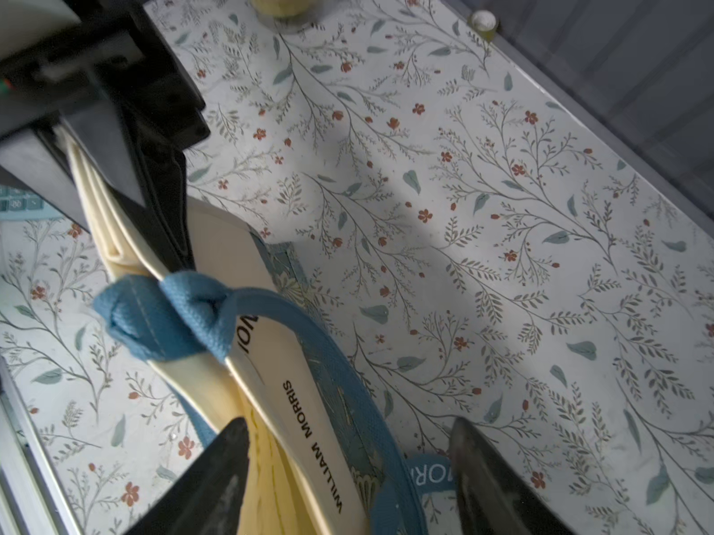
The camera sees the point at (399, 195) at a depth of 14.5 inches.
The camera sees the point at (388, 278) at a depth of 13.6 inches.
The camera sees the point at (655, 321) at a depth of 13.1 inches.
The camera sees the point at (222, 164) at a depth of 14.9 inches.
The camera sees the point at (84, 299) at a depth of 13.5 inches.
The camera sees the point at (79, 210) at a depth of 4.9 inches.
